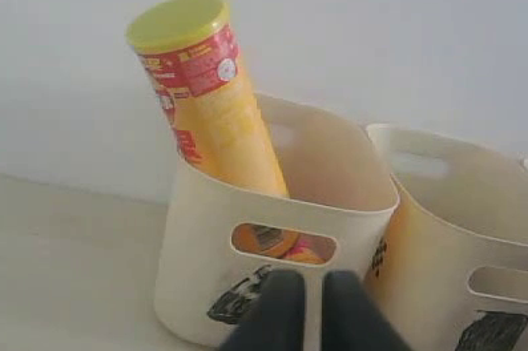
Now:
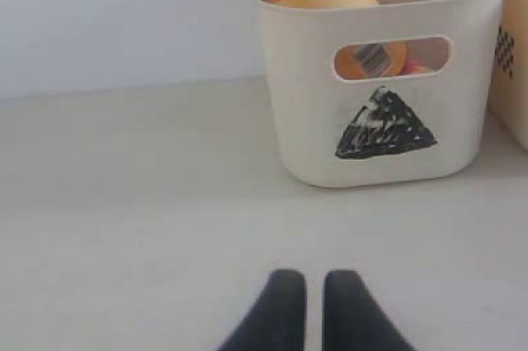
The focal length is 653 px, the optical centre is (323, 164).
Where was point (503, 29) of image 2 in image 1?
[382, 241]
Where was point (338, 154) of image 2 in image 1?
[210, 314]
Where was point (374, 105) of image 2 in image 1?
[256, 279]
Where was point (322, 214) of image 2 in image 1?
out of view
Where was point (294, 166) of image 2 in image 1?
[166, 309]
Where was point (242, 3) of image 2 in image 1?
[162, 133]
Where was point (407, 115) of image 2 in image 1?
hidden
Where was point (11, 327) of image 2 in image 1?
out of view
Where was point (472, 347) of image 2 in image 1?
out of view
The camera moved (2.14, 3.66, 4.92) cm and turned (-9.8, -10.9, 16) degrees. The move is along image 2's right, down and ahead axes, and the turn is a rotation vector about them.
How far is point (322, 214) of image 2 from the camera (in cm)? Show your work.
Same point in image 1: out of view, so can't triangulate
Depth by eye ≈ 46.0 cm
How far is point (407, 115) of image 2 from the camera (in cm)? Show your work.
Same point in image 1: hidden, so can't triangulate
Depth by eye ≈ 43.9 cm
